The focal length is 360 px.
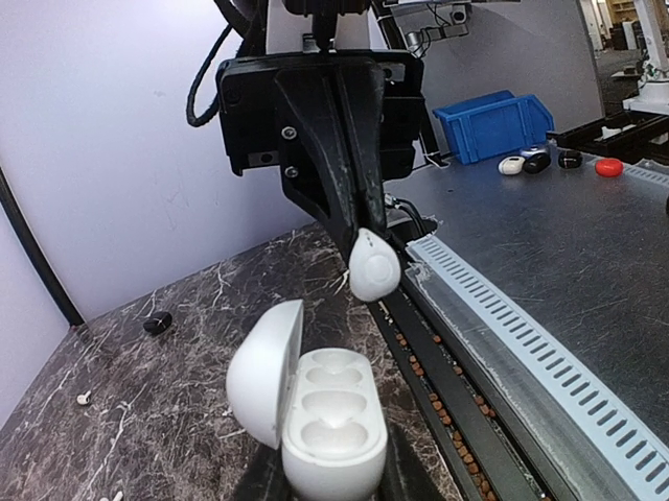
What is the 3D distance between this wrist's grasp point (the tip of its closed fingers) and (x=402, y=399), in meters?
0.197

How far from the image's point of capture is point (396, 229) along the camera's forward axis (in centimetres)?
55.1

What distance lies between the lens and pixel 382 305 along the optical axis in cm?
40.8

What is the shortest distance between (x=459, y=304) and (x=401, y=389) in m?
0.113

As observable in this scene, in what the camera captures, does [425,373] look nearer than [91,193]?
Yes

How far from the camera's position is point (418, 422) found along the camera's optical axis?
242mm

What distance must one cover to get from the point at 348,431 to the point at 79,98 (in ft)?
2.910

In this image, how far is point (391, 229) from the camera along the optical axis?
56.0 cm

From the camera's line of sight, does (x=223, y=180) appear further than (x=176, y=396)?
Yes

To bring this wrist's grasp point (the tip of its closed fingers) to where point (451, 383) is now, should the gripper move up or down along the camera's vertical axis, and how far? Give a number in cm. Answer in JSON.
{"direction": "down", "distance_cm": 5.2}

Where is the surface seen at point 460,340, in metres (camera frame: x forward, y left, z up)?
(0.298, -0.120, -0.079)

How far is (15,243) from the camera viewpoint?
2.206 ft

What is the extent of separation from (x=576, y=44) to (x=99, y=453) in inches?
64.19

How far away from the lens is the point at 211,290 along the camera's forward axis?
62.0cm

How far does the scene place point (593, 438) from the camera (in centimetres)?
16.2

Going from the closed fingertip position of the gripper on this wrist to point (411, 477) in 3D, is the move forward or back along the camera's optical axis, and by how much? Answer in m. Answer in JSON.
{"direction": "back", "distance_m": 0.029}

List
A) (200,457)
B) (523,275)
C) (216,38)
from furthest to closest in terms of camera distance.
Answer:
(216,38), (523,275), (200,457)

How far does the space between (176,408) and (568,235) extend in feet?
1.624

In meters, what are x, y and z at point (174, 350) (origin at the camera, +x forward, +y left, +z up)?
(0.475, 0.220, -0.143)

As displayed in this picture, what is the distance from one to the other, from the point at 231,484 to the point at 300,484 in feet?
0.049

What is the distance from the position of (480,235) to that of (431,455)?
41.4 cm

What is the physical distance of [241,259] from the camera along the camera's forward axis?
70.1 centimetres

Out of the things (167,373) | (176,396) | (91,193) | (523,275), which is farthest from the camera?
(91,193)

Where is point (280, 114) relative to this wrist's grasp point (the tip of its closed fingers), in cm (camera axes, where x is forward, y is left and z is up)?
(4.8, 2.1, 11.1)

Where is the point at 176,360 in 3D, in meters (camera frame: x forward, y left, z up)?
(0.447, 0.205, -0.149)

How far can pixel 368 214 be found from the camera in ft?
0.374

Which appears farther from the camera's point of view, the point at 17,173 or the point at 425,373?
the point at 17,173
